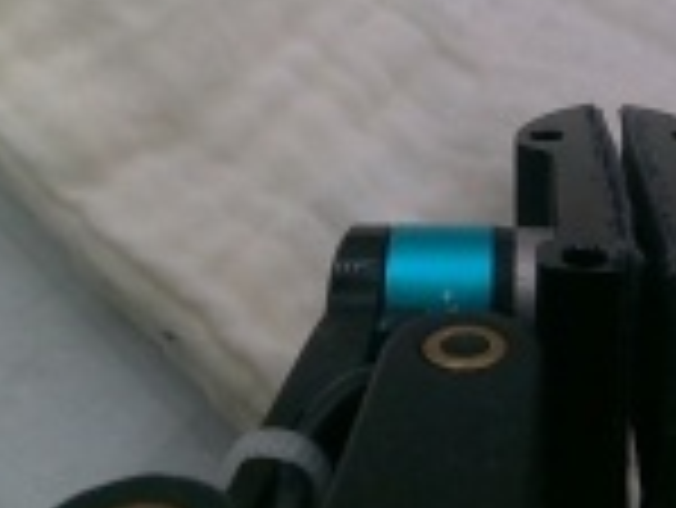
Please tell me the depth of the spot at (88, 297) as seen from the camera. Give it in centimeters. Approx. 12.9 cm
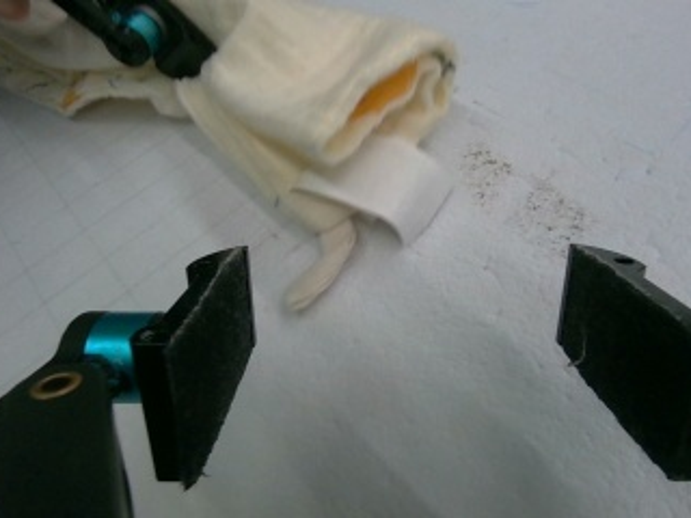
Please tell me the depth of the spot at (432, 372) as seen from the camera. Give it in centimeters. Approx. 12.3 cm
